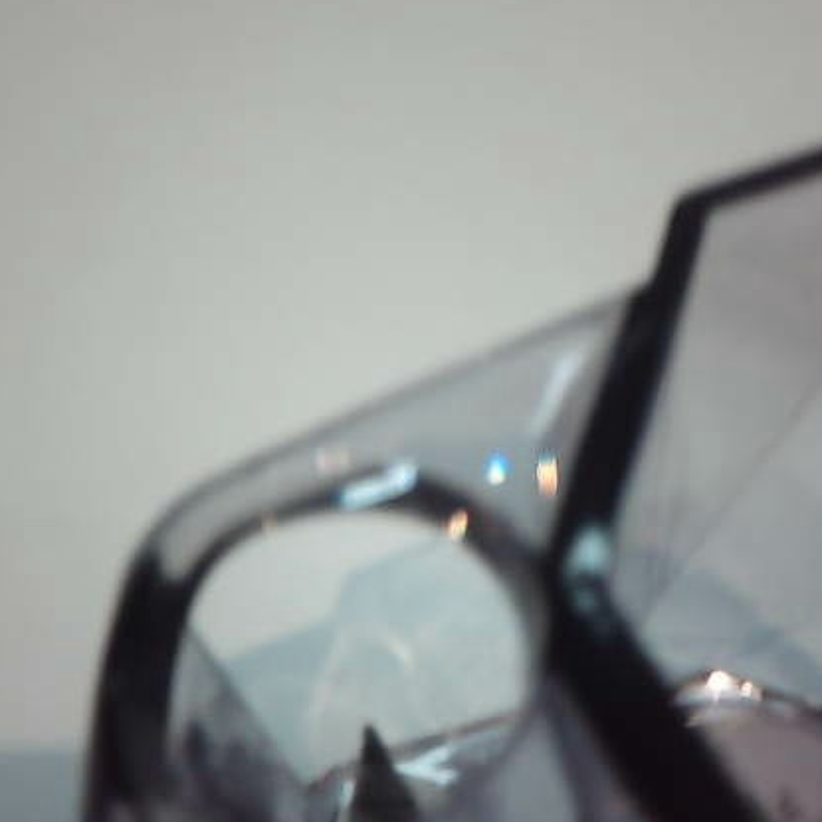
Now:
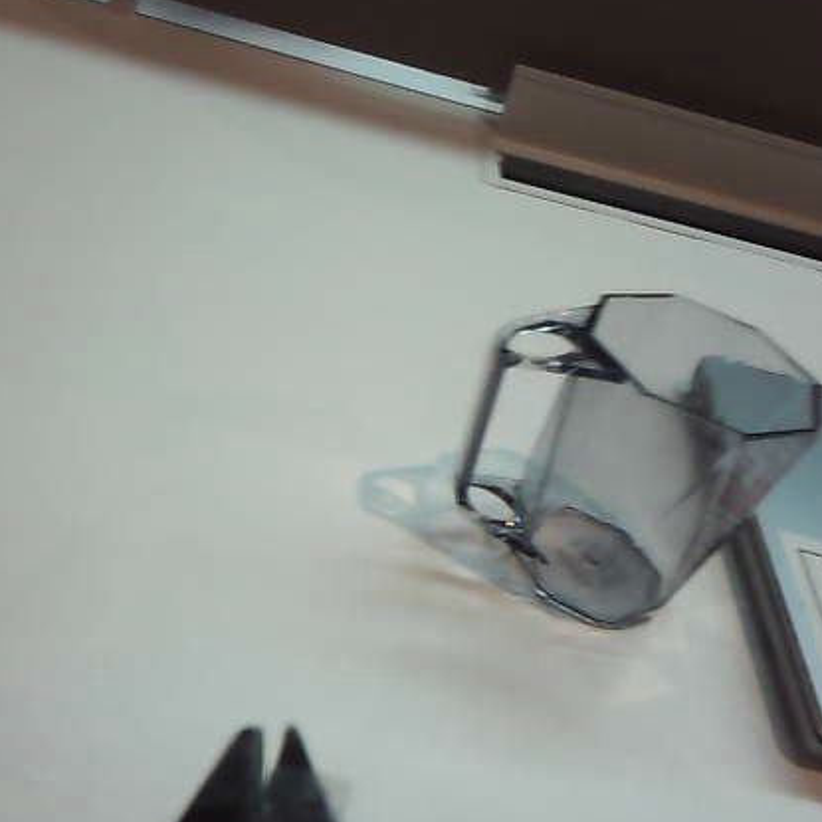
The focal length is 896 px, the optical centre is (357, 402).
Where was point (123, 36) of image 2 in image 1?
out of view
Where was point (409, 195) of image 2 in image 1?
out of view
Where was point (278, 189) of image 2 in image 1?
out of view
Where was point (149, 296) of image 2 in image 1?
out of view
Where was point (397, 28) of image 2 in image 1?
out of view
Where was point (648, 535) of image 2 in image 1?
out of view
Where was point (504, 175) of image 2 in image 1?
out of view
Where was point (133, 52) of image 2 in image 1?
out of view
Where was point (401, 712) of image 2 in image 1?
out of view
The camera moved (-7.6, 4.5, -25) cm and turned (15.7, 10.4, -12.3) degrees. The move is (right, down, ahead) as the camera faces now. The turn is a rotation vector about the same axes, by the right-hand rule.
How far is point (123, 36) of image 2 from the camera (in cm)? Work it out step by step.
Same point in image 1: out of view, so can't triangulate
Estimated depth ≈ 69.6 cm
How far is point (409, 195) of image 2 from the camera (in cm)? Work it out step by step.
Same point in image 1: out of view, so can't triangulate
Estimated depth ≈ 59.3 cm
